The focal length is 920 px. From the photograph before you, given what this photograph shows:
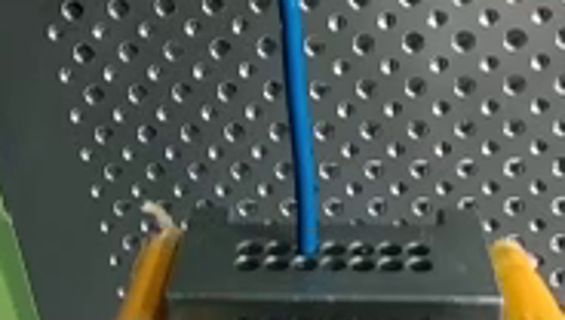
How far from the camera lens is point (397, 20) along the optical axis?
14.32 inches

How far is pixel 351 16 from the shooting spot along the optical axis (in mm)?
367

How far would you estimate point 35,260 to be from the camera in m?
0.463

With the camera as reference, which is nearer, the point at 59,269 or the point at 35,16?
the point at 35,16

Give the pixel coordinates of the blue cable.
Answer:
(290, 44)

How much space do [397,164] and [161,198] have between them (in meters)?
0.112

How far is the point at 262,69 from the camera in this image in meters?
0.386

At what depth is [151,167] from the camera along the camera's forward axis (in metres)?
0.424

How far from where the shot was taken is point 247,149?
40.8cm

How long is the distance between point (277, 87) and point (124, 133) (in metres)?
0.074

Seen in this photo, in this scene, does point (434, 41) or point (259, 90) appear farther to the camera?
point (259, 90)

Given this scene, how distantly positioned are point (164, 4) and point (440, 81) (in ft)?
0.387

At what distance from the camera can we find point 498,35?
36.0 centimetres

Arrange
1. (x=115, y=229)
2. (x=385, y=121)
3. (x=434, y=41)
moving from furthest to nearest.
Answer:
1. (x=115, y=229)
2. (x=385, y=121)
3. (x=434, y=41)

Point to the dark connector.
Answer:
(330,306)

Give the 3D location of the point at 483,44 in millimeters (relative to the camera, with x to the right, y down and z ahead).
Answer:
(80, -46, 364)

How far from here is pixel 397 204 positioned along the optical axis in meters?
0.410

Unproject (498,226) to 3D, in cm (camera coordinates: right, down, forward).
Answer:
(9.6, 2.9, 40.9)

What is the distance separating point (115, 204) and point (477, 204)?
0.548 ft
